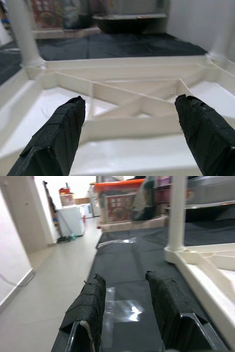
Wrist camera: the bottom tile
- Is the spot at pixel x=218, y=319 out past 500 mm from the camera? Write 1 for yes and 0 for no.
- 0
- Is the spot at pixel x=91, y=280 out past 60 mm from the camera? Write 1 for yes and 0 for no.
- 1
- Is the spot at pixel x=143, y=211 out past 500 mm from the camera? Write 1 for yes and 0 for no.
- 1
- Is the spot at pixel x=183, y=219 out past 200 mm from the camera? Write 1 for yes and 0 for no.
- 1
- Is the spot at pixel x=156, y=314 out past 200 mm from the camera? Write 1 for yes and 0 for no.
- 0
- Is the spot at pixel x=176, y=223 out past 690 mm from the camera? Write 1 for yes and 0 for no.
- 0
